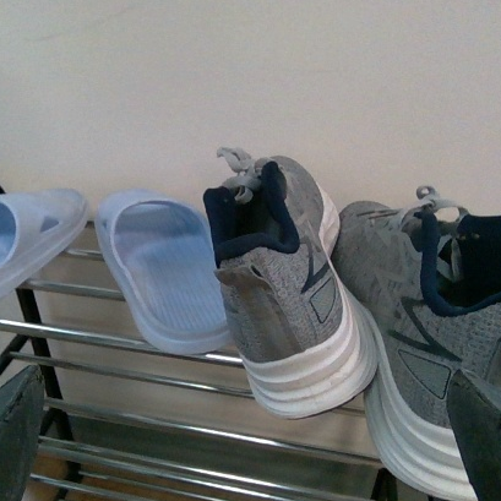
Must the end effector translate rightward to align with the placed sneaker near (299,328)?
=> yep
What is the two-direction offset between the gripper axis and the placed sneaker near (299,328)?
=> 4.0 cm right, 8.3 cm down
